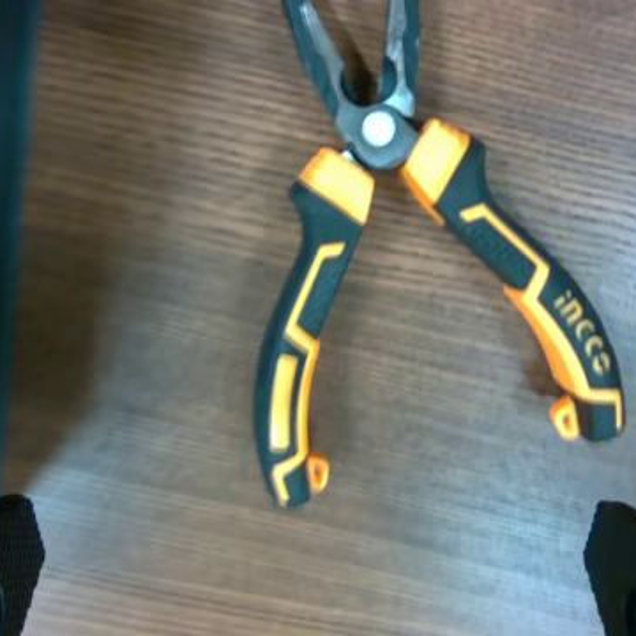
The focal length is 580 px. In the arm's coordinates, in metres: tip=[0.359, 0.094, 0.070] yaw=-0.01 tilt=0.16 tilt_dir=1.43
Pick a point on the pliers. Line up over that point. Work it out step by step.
Pliers: pixel (428, 151)
Where the gripper would land: (310, 381)
Error right in the picture ≈ 0.028 m
Error up in the picture ≈ 0.060 m
Picture right, in the arm's axes = (cos(yaw), sin(yaw)) = (cos(-0.01), sin(-0.01)) = (1.000, -0.010)
Picture up, in the arm's axes = (-sin(yaw), cos(yaw)) = (0.010, 1.000)
Move = error right × picture right + error up × picture up = 0.028 × (1.000, -0.010) + 0.060 × (0.010, 1.000) = (0.029, 0.060) m
Goal = tip + move = (0.359, 0.094) + (0.029, 0.060) = (0.388, 0.154) m
Length of the move = √(0.029² + 0.060²) = 0.067 m
Lined up to begin with (within 0.02 m)? 0.067 ≥ 0.02, so no
